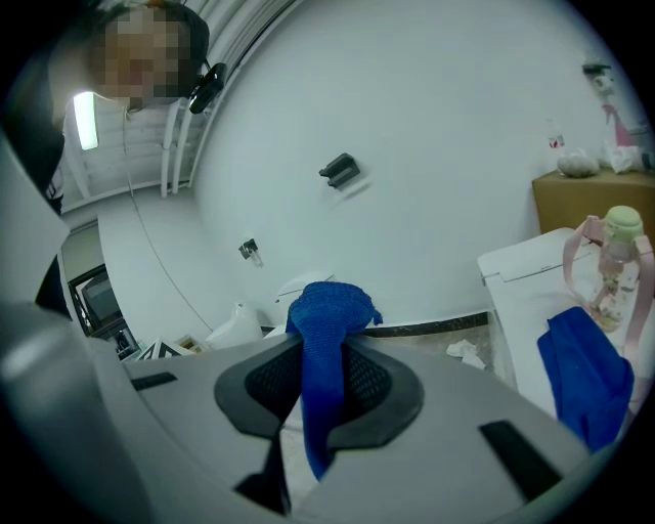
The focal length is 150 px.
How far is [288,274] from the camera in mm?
1288

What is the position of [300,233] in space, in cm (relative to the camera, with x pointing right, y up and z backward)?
(-16.8, 16.4, -105.6)

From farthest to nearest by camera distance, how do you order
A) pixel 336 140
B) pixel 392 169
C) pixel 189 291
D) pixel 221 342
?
pixel 189 291 → pixel 221 342 → pixel 336 140 → pixel 392 169

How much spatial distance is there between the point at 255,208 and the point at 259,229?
189mm

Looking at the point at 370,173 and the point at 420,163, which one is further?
the point at 370,173

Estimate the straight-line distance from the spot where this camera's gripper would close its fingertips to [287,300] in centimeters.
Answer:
82.9

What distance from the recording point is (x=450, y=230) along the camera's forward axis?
1.892 feet

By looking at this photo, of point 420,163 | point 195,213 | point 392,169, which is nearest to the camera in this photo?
point 420,163

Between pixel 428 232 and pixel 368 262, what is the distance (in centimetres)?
35.0

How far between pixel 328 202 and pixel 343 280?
1.652 feet

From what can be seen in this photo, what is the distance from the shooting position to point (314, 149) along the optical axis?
78.1cm

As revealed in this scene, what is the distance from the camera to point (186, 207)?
1.829 metres

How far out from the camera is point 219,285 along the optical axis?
6.370 feet

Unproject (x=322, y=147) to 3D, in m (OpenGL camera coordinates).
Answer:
(-0.010, 0.608, -0.753)

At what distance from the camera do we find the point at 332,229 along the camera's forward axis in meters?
0.911

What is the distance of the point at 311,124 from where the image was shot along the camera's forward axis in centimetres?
72.6

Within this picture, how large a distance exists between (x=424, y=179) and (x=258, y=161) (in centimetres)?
112.8

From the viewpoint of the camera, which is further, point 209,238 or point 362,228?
point 209,238

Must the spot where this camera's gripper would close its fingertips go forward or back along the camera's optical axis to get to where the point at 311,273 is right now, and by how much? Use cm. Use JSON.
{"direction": "forward", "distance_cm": 74.2}

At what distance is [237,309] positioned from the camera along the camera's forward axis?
1529mm

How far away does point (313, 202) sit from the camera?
2.987 feet

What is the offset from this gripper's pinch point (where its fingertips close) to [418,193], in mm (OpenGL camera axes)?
(425, 338, -498)

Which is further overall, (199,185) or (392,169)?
(199,185)

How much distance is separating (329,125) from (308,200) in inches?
17.55

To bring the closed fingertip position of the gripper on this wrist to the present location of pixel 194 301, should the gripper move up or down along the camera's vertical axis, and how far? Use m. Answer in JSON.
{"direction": "down", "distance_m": 0.524}

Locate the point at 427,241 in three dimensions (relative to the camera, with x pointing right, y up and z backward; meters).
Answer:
(0.484, 0.078, -0.651)

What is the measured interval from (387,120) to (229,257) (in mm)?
2087
